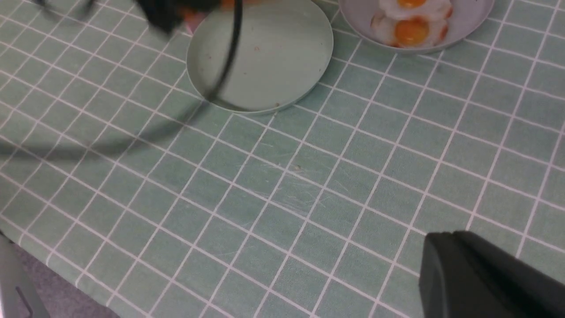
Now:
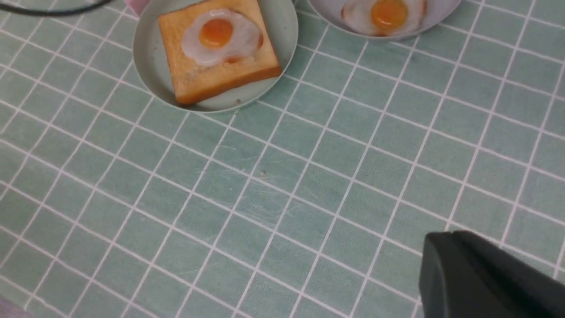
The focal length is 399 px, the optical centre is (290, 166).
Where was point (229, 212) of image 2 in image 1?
[265, 201]
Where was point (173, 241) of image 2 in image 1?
[213, 226]
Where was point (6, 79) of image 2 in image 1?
[73, 85]
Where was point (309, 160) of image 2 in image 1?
[340, 157]
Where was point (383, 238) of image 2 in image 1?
[409, 228]
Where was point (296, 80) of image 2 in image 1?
[330, 87]
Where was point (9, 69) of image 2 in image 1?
[76, 77]
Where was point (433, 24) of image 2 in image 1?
[457, 39]
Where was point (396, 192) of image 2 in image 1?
[422, 186]
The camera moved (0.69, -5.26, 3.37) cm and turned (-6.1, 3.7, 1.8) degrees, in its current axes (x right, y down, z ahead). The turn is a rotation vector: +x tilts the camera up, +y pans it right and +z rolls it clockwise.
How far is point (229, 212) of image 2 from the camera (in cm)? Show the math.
In image 1: (265, 201)
Lens distortion: small
With the camera's turn undone = (265, 201) rotated by (6.1, -3.7, -1.8) degrees = (240, 160)
Parallax in y = 160 - 212 = -52 px
Pixels from centre = 160 - 166 = -6 px
Depth = (focal length * move down - pixels from centre * move ahead) / parallax = (399 * (-5.26) - (-6) * 3.37) / (-52) = (-2098.74 - (-20.22)) / (-52) = -2078.52 / (-52) = 40.0 cm
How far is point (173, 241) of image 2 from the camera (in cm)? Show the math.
In image 1: (213, 226)
Lens distortion: small
With the camera's turn undone = (213, 226) rotated by (6.1, -3.7, -1.8) degrees = (188, 186)
Parallax in y = 186 - 241 = -55 px
Pixels from centre = 186 - 166 = 20 px
Depth = (focal length * move down - pixels from centre * move ahead) / parallax = (399 * (-5.26) - 20 * 3.37) / (-55) = (-2098.74 - 67.4) / (-55) = -2166.14 / (-55) = 39.4 cm
